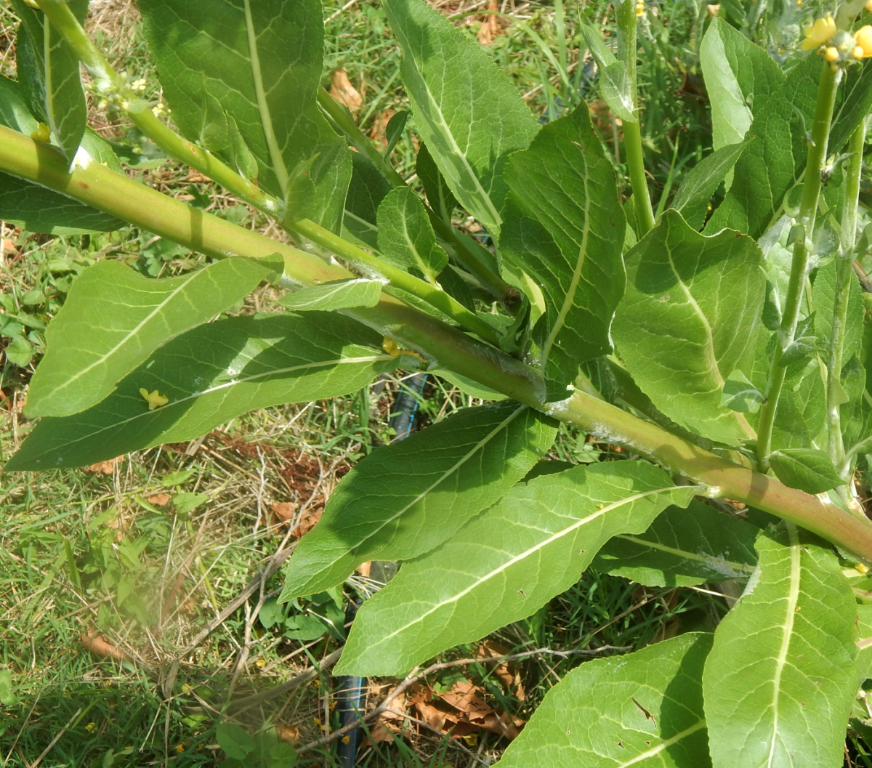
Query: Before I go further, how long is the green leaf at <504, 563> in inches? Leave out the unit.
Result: 7.1
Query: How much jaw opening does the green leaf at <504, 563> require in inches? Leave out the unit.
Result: 2.0
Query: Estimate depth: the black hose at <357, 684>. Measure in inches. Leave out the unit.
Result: 33.9
